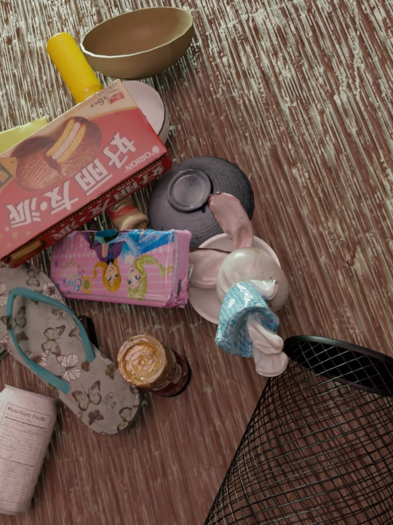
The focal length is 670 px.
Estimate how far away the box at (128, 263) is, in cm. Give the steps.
Edges: (50, 263), (188, 269)
Real size ≈ 16.3 cm
Size in the image = √((188 - 50)² + (269 - 263)²) = 138 px
Depth = focal length · real size / size in the image = 670 · 16.3 / 138 = 79.1 cm
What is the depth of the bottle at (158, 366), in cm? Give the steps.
Edges: (121, 346), (186, 388)
Real size ≈ 8.6 cm
Size in the image = √((186 - 121)² + (388 - 346)²) = 77 px
Depth = focal length · real size / size in the image = 670 · 8.6 / 77 = 74.8 cm
